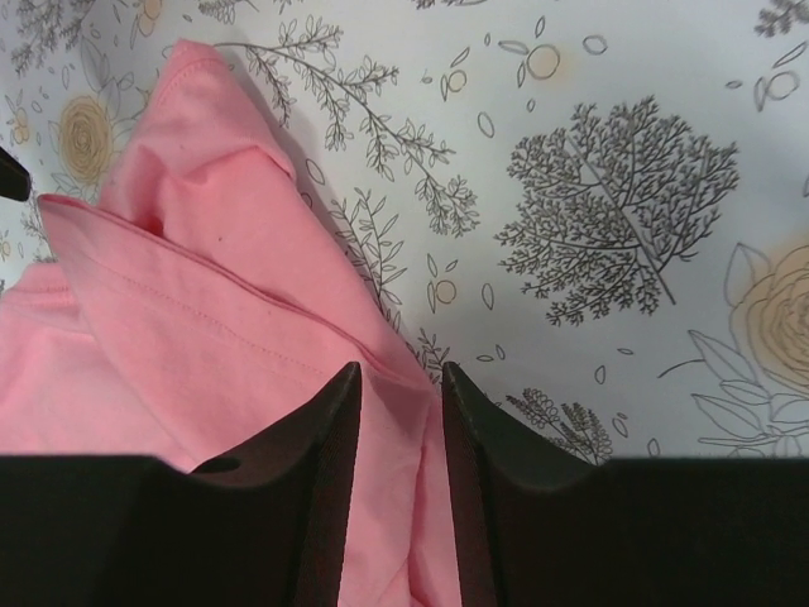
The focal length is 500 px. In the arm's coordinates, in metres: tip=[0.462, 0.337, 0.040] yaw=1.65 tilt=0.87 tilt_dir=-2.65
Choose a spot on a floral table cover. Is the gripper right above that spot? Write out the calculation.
Floral table cover: at (560, 186)
Where the gripper would land: (422, 362)
Gap right in the picture ≈ 0.042 m
Gap up in the picture ≈ 0.055 m
Picture right, in the arm's axes = (cos(yaw), sin(yaw)) = (cos(1.65), sin(1.65)) = (-0.079, 0.997)
Picture up, in the arm's axes = (-sin(yaw), cos(yaw)) = (-0.997, -0.079)
Move = gap right × picture right + gap up × picture up = 0.042 × (-0.079, 0.997) + 0.055 × (-0.997, -0.079) = (-0.058, 0.038) m
New position = tip + move = (0.462, 0.337) + (-0.058, 0.038) = (0.404, 0.375) m
Distance to move = √((-0.058)² + 0.038²) = 0.069 m
Lined up (within 0.02 m)? 0.069 ≥ 0.02, so no
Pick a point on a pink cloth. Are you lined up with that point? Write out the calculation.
Pink cloth: at (197, 306)
Where the gripper would land: (422, 362)
Gap right in the picture ≈ -0.081 m
Gap up in the picture ≈ 0.017 m
Picture right, in the arm's axes = (cos(yaw), sin(yaw)) = (cos(1.65), sin(1.65)) = (-0.079, 0.997)
Picture up, in the arm's axes = (-sin(yaw), cos(yaw)) = (-0.997, -0.079)
Move = gap right × picture right + gap up × picture up = -0.081 × (-0.079, 0.997) + 0.017 × (-0.997, -0.079) = (-0.011, -0.082) m
New position = tip + move = (0.462, 0.337) + (-0.011, -0.082) = (0.451, 0.255) m
Distance to move = √((-0.011)² + (-0.082)²) = 0.083 m
Lined up (within 0.02 m)? 0.083 ≥ 0.02, so no
